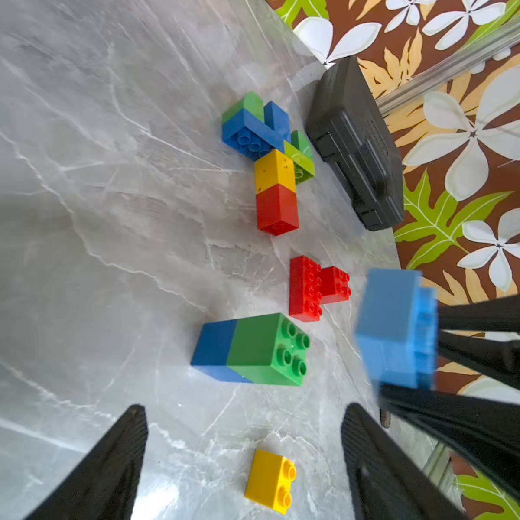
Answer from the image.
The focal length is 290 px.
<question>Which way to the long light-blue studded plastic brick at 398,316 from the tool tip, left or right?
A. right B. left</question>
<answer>A.</answer>
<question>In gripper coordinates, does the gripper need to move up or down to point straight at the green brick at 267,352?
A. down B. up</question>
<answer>A.</answer>
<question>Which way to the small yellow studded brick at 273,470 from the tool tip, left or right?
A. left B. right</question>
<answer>B.</answer>
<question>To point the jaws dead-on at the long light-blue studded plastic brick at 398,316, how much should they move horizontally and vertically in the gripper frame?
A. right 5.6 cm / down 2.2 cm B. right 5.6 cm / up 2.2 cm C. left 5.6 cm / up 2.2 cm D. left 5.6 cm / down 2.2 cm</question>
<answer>B.</answer>
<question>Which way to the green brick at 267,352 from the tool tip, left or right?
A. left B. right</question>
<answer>B.</answer>
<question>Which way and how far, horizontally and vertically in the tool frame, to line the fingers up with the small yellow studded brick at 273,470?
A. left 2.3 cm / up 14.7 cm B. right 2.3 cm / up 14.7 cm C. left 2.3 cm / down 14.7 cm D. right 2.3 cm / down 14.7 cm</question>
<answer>D.</answer>
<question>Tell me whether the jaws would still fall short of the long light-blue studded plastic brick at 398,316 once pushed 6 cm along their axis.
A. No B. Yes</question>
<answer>A.</answer>
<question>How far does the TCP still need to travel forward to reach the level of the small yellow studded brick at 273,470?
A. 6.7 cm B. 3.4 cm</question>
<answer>A.</answer>
